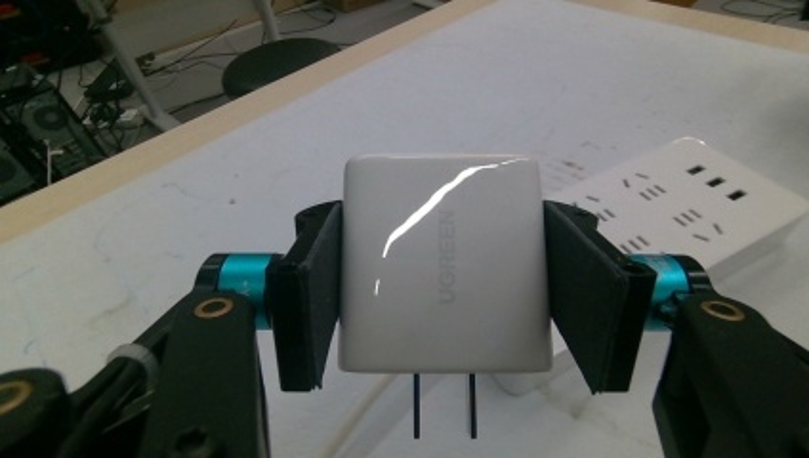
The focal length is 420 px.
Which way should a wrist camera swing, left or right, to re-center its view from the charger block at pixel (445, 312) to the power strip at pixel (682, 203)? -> Right.
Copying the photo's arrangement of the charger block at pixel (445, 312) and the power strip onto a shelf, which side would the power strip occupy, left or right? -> Right.
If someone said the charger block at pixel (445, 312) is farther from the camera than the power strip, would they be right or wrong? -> Wrong.
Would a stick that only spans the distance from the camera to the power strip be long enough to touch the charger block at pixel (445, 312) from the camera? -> Yes.
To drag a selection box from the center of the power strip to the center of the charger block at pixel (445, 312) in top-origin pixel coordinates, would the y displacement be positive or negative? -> Positive.
